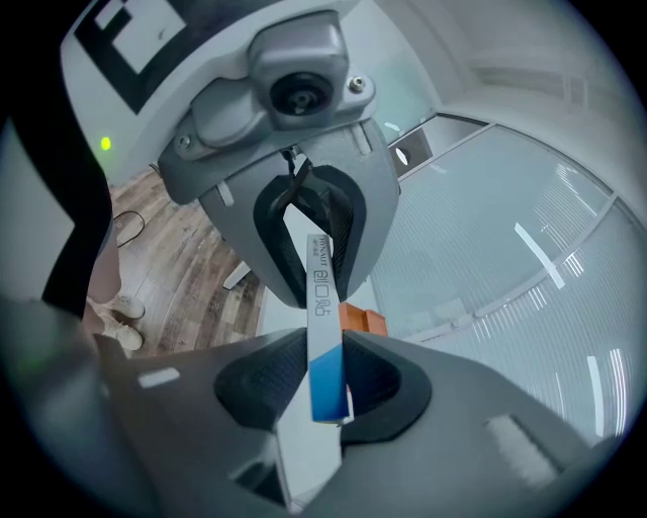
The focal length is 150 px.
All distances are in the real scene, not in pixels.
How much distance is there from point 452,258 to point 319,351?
82.8 centimetres

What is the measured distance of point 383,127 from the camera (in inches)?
57.10

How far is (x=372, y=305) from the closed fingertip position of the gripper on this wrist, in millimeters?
704

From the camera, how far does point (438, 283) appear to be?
0.615 metres

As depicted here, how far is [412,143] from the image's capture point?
1577 mm

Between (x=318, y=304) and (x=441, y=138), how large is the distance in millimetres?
2492

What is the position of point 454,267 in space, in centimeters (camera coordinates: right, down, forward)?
(61.2, 6.1, 59.2)

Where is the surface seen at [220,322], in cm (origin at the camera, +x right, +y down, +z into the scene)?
(-63.4, 41.3, 78.1)

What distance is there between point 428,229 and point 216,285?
1.350 meters

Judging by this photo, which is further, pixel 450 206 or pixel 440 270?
pixel 450 206

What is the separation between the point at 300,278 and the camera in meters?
0.106

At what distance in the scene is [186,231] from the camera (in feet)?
2.748

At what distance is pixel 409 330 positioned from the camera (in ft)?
1.969

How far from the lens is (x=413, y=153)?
1668 mm

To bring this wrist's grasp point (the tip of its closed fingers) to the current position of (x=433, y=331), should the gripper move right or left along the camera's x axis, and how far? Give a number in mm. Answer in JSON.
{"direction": "right", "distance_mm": 452}

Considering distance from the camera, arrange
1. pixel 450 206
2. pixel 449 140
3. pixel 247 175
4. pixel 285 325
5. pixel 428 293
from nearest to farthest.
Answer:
pixel 247 175 < pixel 285 325 < pixel 428 293 < pixel 450 206 < pixel 449 140

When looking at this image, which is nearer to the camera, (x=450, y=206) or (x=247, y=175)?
(x=247, y=175)

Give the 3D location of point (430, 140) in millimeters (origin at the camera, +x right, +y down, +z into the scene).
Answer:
(1370, -1491, 1468)

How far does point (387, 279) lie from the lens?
0.807 m

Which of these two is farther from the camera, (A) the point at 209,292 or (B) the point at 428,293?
(A) the point at 209,292

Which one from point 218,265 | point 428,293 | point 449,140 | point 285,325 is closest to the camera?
point 285,325

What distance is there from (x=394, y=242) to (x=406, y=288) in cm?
30.9

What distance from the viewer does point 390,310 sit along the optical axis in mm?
711

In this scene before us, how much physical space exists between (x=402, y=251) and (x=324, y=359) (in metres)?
0.880

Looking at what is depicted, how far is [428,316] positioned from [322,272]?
2.344 ft

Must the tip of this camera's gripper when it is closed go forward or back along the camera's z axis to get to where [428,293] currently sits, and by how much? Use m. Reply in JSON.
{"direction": "forward", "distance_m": 0.519}

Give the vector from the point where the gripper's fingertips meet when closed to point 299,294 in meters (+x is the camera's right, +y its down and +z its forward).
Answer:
(-0.011, -0.024, 0.001)
